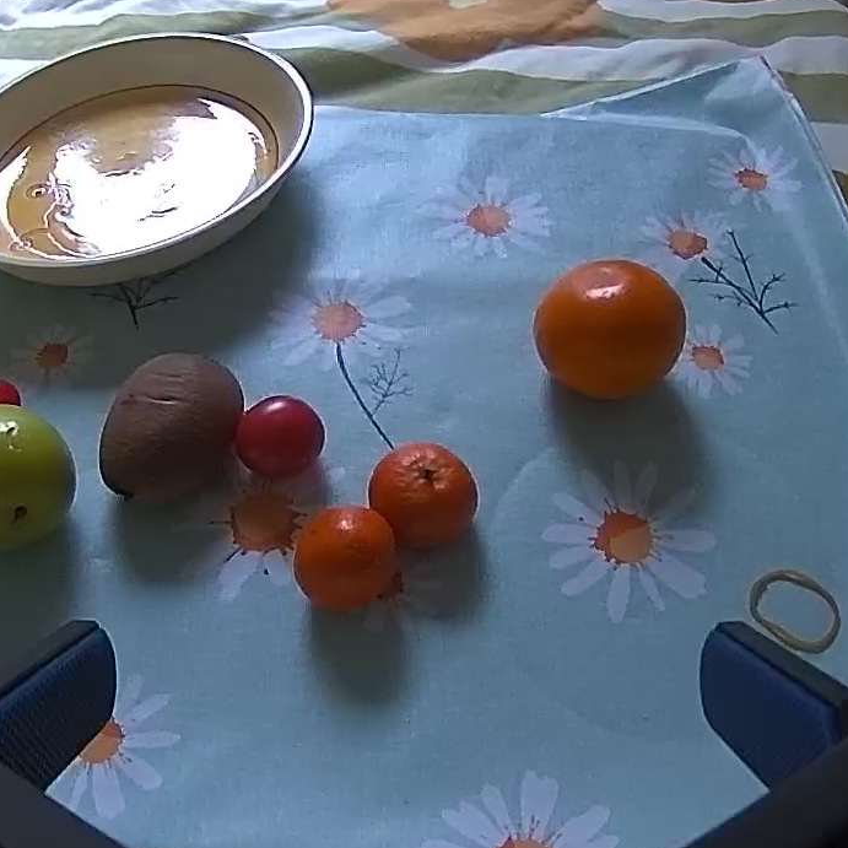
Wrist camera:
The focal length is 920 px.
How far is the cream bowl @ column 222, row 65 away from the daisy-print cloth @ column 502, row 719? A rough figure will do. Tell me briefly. Close to 38cm.
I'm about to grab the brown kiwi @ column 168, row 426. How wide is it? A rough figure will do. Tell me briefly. Around 5cm across.
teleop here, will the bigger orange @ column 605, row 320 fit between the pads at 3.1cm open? no
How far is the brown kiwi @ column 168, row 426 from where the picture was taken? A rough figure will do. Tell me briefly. The camera is 33cm from the brown kiwi @ column 168, row 426.
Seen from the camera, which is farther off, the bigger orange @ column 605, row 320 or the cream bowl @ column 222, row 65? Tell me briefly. My answer is the cream bowl.
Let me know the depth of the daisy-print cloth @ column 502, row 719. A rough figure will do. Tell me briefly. Roughly 29cm from the viewpoint.
